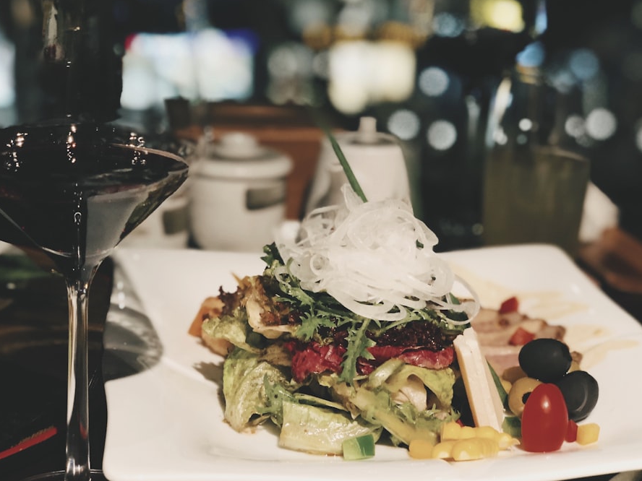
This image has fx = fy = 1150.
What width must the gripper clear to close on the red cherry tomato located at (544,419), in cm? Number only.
1.9
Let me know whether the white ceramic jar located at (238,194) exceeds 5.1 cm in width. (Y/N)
Y
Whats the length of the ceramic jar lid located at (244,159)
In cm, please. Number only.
5.7
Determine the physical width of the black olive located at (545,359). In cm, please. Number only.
2.0
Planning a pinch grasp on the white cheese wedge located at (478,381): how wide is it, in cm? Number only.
1.2
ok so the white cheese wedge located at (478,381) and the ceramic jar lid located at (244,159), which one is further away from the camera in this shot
ceramic jar lid
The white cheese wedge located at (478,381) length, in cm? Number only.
4.5
